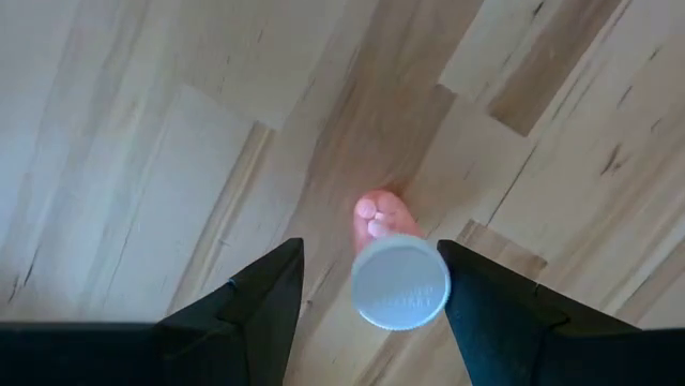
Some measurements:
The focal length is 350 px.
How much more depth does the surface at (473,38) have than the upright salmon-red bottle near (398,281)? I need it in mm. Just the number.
40
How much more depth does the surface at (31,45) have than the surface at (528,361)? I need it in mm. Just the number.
70
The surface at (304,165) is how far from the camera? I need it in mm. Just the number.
146
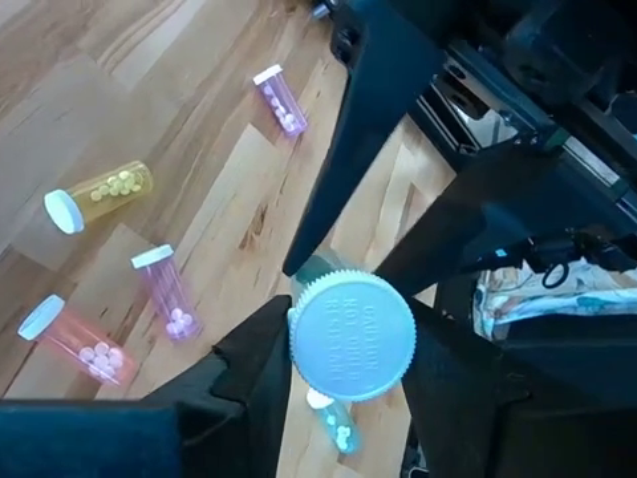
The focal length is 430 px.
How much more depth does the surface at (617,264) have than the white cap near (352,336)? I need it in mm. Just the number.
61
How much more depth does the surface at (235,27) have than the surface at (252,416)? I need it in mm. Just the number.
329
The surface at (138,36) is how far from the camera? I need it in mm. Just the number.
320
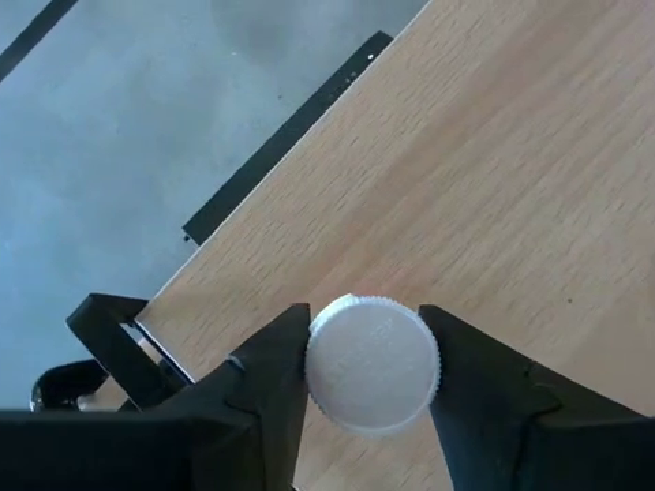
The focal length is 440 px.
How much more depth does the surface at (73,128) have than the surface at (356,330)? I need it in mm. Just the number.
1215
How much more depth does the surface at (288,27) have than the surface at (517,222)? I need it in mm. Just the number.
1120
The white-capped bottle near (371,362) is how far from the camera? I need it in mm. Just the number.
84
